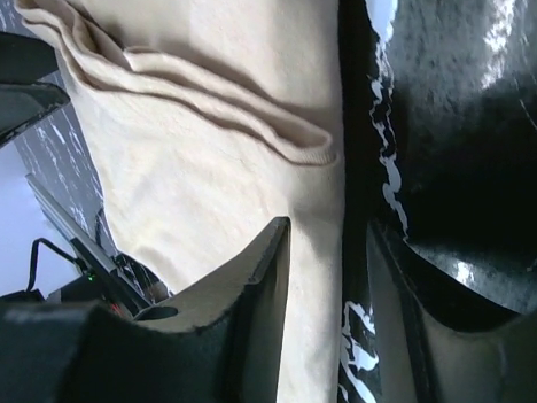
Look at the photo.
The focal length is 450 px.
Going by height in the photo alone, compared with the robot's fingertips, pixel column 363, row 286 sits lower.
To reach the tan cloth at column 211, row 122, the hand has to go left.
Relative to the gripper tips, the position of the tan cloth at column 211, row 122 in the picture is higher.
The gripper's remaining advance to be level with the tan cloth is 3 centimetres.
